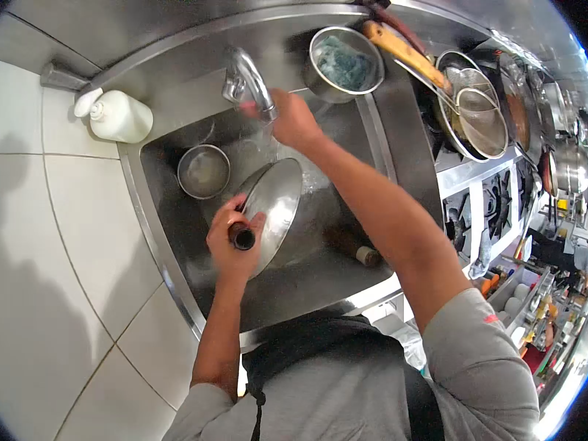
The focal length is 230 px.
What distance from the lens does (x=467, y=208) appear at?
61.0cm

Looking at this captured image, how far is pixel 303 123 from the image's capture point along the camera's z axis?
0.333m

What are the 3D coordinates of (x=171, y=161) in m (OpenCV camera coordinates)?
(-0.357, -0.172, 0.576)

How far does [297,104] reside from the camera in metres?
0.334

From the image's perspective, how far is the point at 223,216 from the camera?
36.3 centimetres

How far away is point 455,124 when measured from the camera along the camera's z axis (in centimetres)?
42.2

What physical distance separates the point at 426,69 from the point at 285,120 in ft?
0.907

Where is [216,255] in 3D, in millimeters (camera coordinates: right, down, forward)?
(-126, 59, 351)

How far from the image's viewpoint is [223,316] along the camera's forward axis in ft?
1.122

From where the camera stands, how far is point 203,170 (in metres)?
0.676

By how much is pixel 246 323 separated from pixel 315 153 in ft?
2.056

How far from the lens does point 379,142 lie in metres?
0.483

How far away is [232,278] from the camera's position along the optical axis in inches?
13.59

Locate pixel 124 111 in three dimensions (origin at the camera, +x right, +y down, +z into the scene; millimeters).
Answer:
(-282, -184, 266)

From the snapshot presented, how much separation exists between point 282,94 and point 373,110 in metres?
0.251
